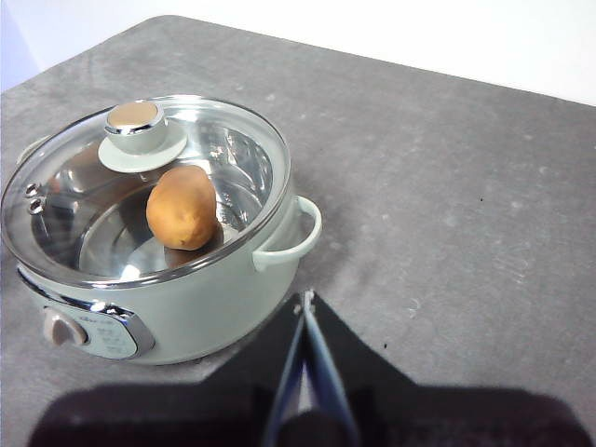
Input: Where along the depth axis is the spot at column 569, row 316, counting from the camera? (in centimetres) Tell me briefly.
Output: 40.5 cm.
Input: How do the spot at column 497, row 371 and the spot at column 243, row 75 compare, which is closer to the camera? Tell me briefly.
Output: It looks like the spot at column 497, row 371 is nearer.
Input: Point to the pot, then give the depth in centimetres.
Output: column 187, row 308, 31.5 cm
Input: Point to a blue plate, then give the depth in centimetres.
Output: I don't see the blue plate anywhere in the frame.
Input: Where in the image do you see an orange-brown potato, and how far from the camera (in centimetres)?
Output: column 183, row 208, 38.2 cm
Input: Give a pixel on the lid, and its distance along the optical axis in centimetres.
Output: column 224, row 140, 43.6 cm
